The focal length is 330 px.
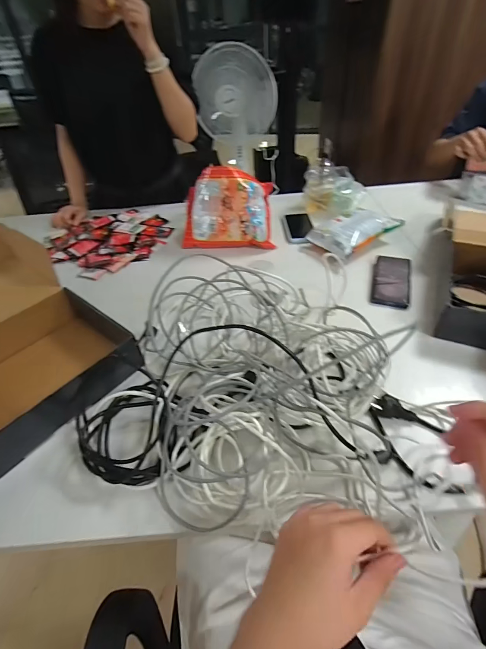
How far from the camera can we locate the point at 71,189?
1.079 m

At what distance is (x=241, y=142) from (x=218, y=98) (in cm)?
25.1

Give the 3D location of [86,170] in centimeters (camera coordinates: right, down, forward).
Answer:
(-50.4, -49.9, 106.8)

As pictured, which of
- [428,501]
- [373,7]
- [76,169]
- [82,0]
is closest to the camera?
[428,501]

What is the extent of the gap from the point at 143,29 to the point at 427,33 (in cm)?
138.7

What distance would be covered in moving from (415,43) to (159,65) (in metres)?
1.327

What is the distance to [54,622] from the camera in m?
0.875

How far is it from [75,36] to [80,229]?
1.614 feet

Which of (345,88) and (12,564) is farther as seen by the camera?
(345,88)

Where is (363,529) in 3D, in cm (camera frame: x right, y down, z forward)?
(10.2, 17.5, 28.1)

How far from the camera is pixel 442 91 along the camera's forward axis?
1626 millimetres

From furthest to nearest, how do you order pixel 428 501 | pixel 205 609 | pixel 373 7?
pixel 373 7 > pixel 205 609 > pixel 428 501

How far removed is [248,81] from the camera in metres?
1.650

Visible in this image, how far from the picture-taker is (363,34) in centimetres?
155.2

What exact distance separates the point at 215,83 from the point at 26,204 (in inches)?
42.90

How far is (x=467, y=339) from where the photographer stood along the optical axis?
23.37 inches

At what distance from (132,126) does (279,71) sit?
1354mm

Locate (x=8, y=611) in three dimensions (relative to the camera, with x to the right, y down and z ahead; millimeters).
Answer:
(-615, 751, 866)

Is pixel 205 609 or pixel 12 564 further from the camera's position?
pixel 12 564

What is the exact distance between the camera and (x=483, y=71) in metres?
1.595

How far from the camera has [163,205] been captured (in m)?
1.160

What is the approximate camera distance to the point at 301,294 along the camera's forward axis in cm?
70.1

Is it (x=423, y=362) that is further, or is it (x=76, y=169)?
(x=76, y=169)
